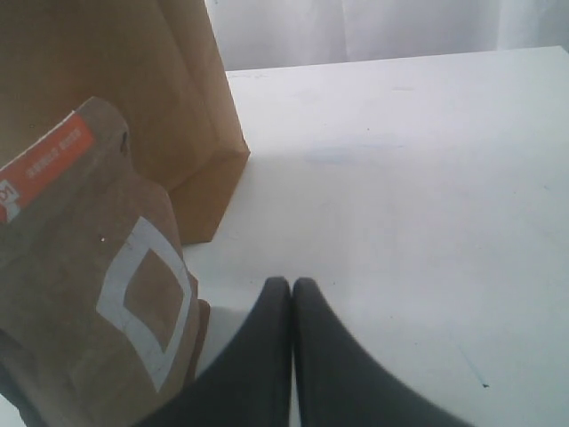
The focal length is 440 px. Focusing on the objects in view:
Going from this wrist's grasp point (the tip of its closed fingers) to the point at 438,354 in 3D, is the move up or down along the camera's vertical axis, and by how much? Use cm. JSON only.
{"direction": "down", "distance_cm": 6.5}

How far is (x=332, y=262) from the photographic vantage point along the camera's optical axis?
34.6cm

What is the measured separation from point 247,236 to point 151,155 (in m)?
0.107

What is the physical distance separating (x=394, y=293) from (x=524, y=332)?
0.082m

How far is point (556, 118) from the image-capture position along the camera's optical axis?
0.484 m

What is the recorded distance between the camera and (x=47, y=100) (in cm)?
28.4

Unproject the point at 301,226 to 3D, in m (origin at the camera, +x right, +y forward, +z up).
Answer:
(0.016, 0.387, -0.028)

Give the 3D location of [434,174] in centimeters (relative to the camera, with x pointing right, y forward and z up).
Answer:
(14.7, 42.7, 1.9)

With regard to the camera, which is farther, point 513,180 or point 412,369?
point 513,180

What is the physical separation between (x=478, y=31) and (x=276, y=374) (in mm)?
749

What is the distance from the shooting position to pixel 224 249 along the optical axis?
1.225ft

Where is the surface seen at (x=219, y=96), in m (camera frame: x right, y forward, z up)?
(-0.059, 0.406, 0.090)

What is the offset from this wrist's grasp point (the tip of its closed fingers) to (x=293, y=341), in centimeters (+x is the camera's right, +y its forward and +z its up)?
(0.1, -1.7, -0.1)

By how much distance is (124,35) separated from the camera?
284 mm

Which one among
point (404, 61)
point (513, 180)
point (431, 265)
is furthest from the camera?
point (404, 61)

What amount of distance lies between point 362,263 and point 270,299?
24.8cm

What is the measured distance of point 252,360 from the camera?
0.078m

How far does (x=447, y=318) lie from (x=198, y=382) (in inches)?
10.09

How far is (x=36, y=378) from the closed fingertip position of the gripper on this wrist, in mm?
98

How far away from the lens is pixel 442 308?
0.981ft

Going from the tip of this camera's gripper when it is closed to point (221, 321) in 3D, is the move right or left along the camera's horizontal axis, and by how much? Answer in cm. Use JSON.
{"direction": "left", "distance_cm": 4.5}

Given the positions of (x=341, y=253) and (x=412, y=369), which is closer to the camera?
(x=412, y=369)

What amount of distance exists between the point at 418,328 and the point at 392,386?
0.782 ft

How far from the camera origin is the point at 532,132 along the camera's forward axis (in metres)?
0.469

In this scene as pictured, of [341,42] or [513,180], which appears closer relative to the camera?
[513,180]

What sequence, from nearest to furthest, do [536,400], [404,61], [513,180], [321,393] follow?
[321,393], [536,400], [513,180], [404,61]

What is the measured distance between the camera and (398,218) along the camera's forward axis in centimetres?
38.1
